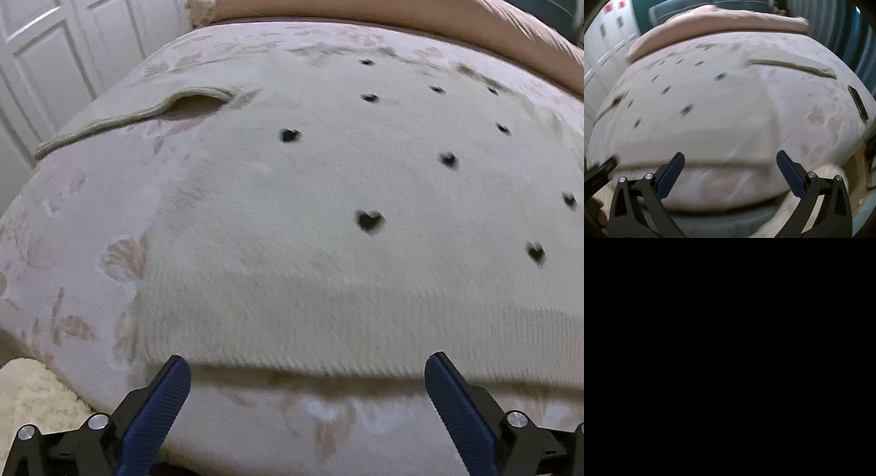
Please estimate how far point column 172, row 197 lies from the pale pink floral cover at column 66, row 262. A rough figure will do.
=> Approximately 12 centimetres.
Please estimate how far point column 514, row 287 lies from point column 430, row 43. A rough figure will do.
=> Approximately 66 centimetres.
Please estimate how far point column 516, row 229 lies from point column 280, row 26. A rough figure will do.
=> Approximately 69 centimetres.
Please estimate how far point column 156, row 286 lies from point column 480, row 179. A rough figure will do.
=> Approximately 31 centimetres.
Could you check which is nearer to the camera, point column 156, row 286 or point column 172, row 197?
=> Point column 156, row 286 is nearer.
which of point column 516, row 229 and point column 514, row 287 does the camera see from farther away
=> That would be point column 516, row 229.
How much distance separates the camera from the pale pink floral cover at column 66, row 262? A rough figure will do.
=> Approximately 23 centimetres.
